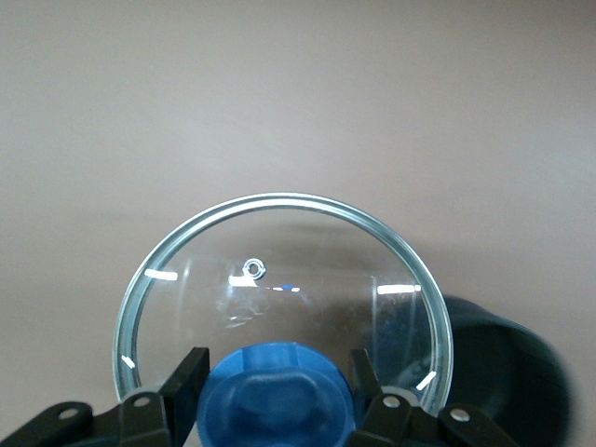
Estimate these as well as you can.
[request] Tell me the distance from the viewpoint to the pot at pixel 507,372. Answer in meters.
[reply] Somewhere near 0.323m.
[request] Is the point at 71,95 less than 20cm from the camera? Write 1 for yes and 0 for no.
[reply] 0
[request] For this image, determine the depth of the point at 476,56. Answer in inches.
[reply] The camera is 13.5in from the point at 476,56.
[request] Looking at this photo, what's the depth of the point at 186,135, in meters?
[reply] I'd say 0.349m.
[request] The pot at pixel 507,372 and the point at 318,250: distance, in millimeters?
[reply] The distance is about 205mm.
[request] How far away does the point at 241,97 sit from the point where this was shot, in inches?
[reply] Looks like 13.6in.
